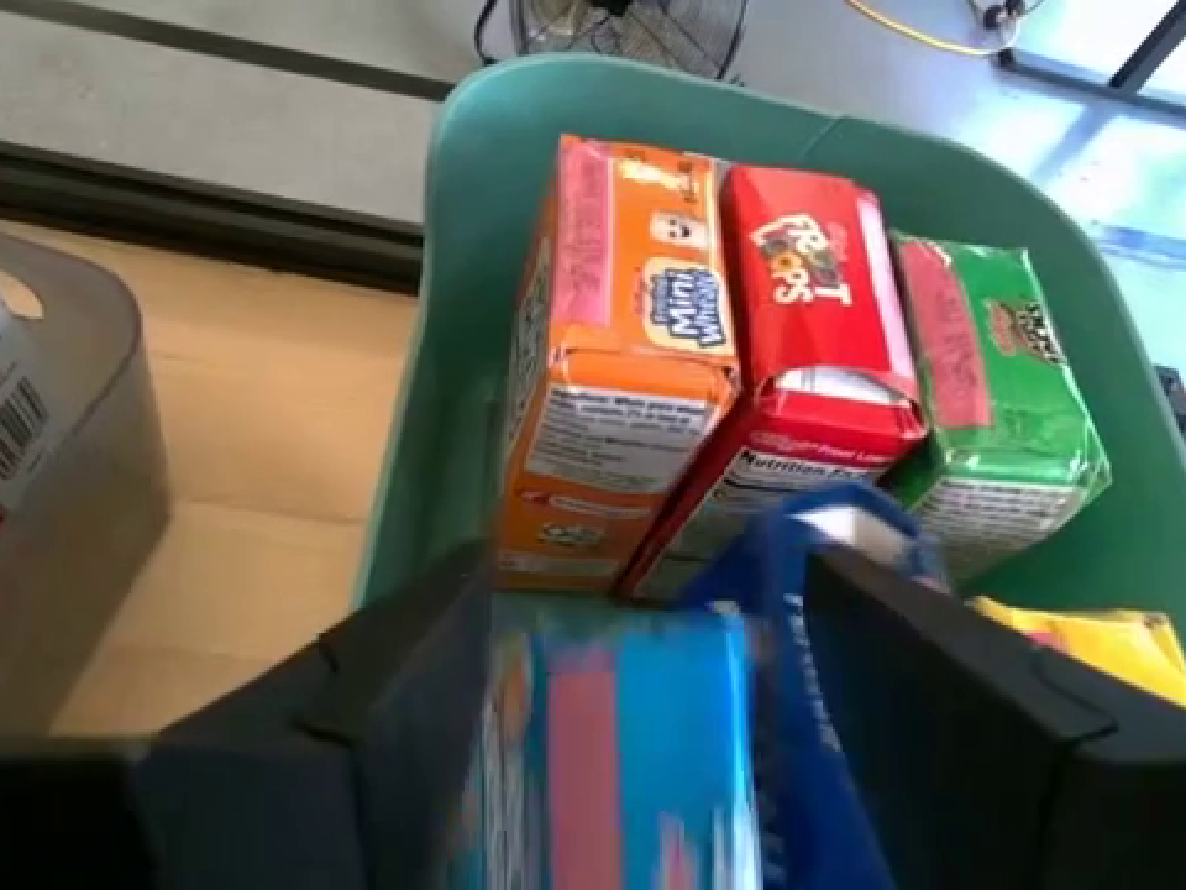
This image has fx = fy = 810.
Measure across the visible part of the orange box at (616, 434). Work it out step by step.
True span ~ 11.7 cm
Edge pixels: (596, 590), (653, 148)
Span in the image = sqrt((653 - 596)**2 + (590 - 148)**2) = 446 px
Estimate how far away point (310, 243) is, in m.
0.299
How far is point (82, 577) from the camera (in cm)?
20.1
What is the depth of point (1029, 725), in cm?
6.2
